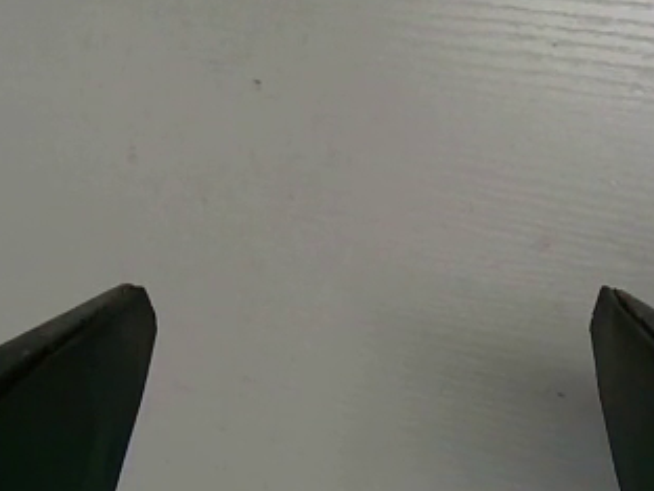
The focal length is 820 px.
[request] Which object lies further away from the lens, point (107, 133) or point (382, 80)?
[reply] Point (107, 133)
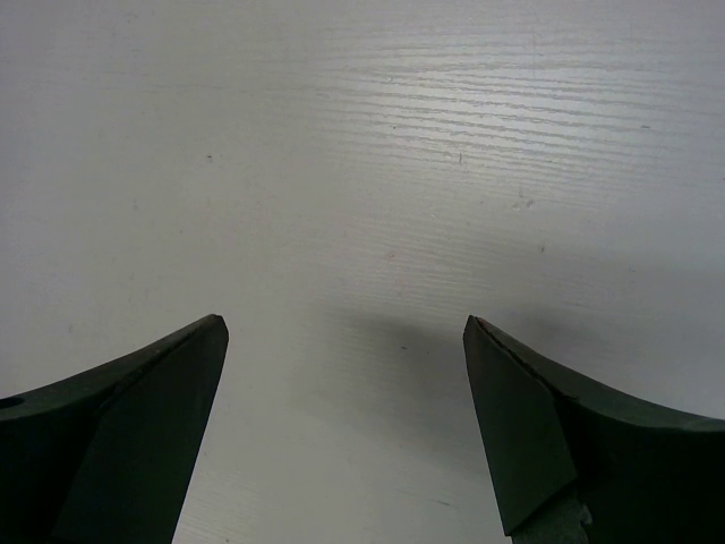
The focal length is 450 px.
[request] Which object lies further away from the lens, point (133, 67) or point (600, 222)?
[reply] Point (133, 67)
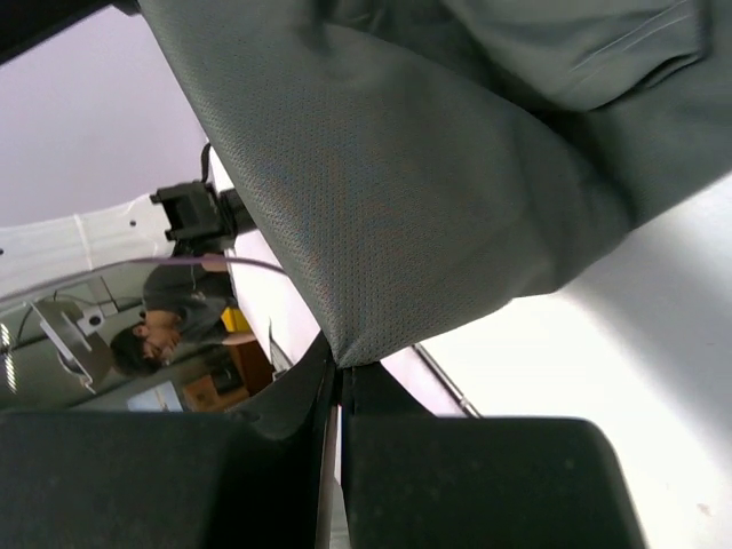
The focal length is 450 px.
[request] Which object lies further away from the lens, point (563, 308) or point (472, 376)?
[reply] Point (472, 376)
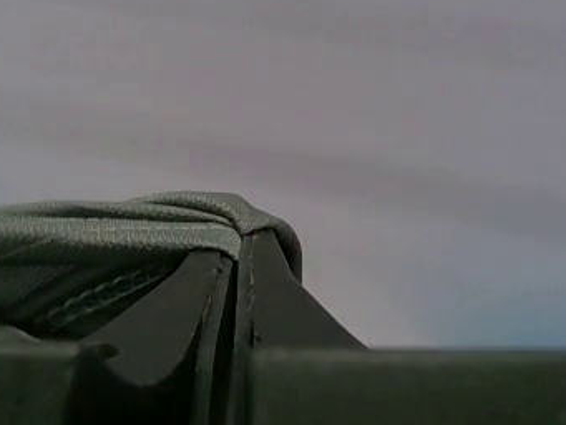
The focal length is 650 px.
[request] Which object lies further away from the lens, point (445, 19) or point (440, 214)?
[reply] Point (440, 214)
